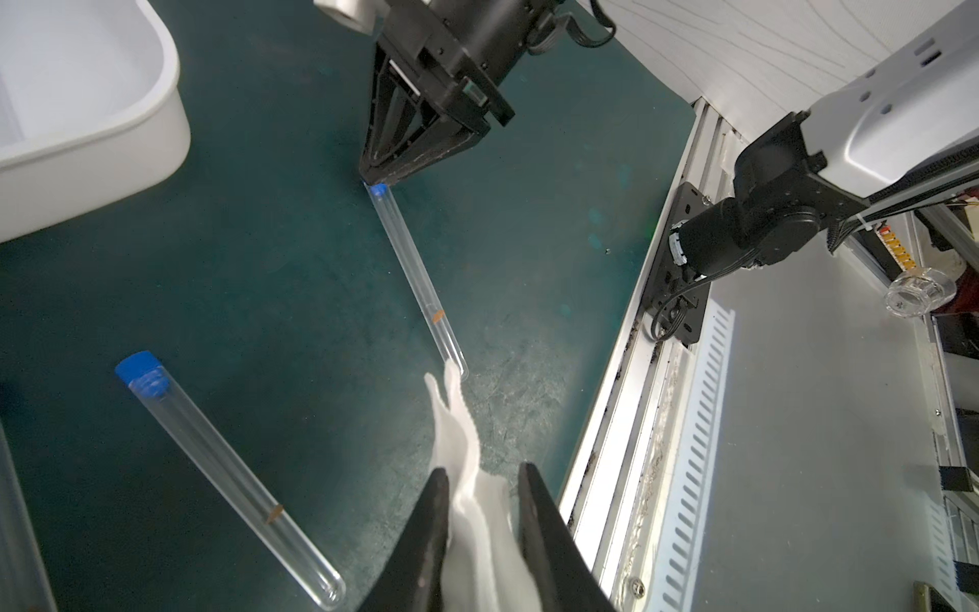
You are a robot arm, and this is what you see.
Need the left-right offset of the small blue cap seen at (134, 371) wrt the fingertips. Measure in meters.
0.179 meters to the left

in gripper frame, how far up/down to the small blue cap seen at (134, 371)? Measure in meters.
0.024 meters down

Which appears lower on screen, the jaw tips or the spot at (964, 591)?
the spot at (964, 591)

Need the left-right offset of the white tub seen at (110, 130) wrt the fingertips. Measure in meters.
0.172 meters to the left

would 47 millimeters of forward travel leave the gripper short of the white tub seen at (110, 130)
yes

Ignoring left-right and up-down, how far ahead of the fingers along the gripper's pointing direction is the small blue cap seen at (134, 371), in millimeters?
78 millimeters

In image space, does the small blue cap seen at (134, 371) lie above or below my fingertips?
above

